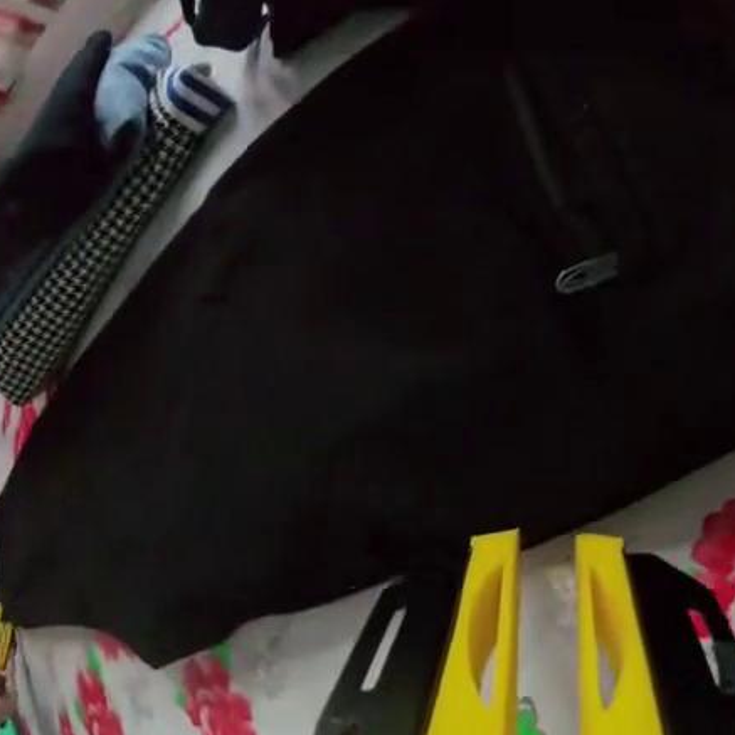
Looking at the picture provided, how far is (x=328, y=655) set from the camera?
22.4 cm

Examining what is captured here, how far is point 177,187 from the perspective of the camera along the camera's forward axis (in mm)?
484

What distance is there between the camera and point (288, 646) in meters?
0.24

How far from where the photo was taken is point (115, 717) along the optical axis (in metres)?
0.38

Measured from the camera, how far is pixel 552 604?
0.543 feet

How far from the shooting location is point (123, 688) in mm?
368

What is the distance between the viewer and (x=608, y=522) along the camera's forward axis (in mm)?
164
